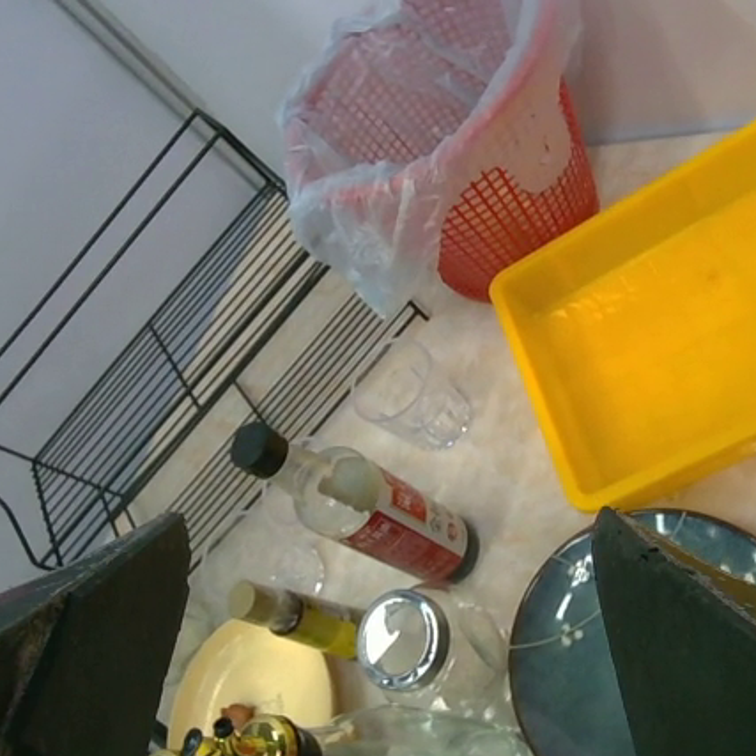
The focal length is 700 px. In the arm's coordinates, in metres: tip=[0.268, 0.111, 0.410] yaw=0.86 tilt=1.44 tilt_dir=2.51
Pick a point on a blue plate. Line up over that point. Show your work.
Blue plate: at (562, 671)
Spot straight below the gripper: (723, 736)
Gap right in the picture ≈ -0.099 m
Gap up in the picture ≈ 0.049 m
Picture right, in the arm's axes = (cos(yaw), sin(yaw)) = (cos(0.86), sin(0.86)) = (0.652, 0.758)
Picture up, in the arm's axes = (-sin(yaw), cos(yaw)) = (-0.758, 0.652)
Move = gap right * picture right + gap up * picture up = -0.099 * (0.652, 0.758) + 0.049 * (-0.758, 0.652) = (-0.102, -0.043) m
New position = tip + move = (0.268, 0.111) + (-0.102, -0.043) = (0.166, 0.068) m
Length of the move = sqrt((-0.102)^2 + (-0.043)^2) = 0.111 m
Already lined up (within 0.02 m)? 0.111 >= 0.02, so no
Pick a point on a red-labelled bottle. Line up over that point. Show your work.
Red-labelled bottle: at (349, 500)
Spot straight below the gripper: (723, 736)
Gap right in the picture ≈ -0.181 m
Gap up in the picture ≈ 0.143 m
Picture right, in the arm's axes = (cos(yaw), sin(yaw)) = (cos(0.86), sin(0.86)) = (0.652, 0.758)
Picture up, in the arm's axes = (-sin(yaw), cos(yaw)) = (-0.758, 0.652)
Move = gap right * picture right + gap up * picture up = -0.181 * (0.652, 0.758) + 0.143 * (-0.758, 0.652) = (-0.226, -0.044) m
New position = tip + move = (0.268, 0.111) + (-0.226, -0.044) = (0.042, 0.067) m
Length of the move = sqrt((-0.226)^2 + (-0.044)^2) = 0.230 m
Already lined up (within 0.02 m)? 0.230 >= 0.02, so no
